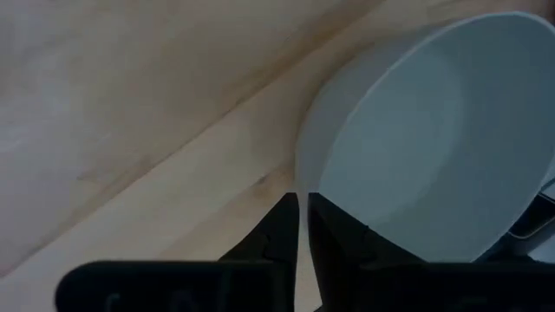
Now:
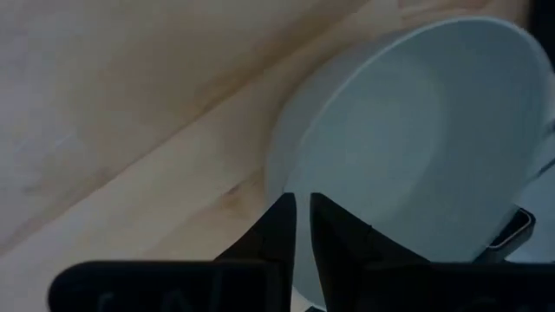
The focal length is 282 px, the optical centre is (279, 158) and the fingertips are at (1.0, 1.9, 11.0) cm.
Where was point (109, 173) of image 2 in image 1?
[151, 163]
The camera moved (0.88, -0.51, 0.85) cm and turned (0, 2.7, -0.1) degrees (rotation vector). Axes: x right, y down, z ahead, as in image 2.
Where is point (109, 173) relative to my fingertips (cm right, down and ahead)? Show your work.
Same point in image 1: (151, 163)
Lens distortion: small
With the camera's turn undone = (151, 163) rotated by (0, -2.7, 0.1) degrees = (135, 163)
Disparity in x = 135 - 109 = 26 px
Pixels from centre = 135 - 279 = -144 px
Depth = (focal length * move right - pixels from centre * move ahead) / disparity = (282 * 0.88 - (-144) * 0.85) / 26 = (248.16 - (-122.4)) / 26 = 370.56 / 26 = 14.3 cm
Right of the camera = (x - centre x) * depth / focal length = (109 - 279) * 14.3 / 282 = -8.6 cm
Down from the camera = (y - centre y) * depth / focal length = (173 - 158) * 14.3 / 282 = 0.8 cm
From the fingertips = (right, down, depth) - fingertips = (-8.6, 0.8, 14.3) - (1.0, 1.9, 11.0) = (-9.6, -1.1, 3.3) cm
Would closing now pinch that exact spot? no
